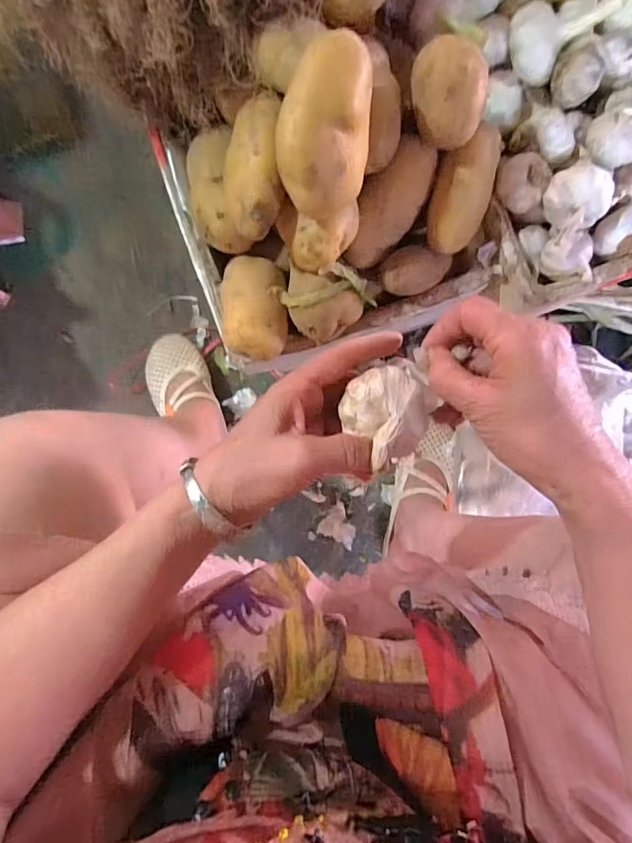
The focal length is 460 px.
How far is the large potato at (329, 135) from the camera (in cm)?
36.7
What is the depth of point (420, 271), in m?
0.471
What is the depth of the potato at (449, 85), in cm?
38.8
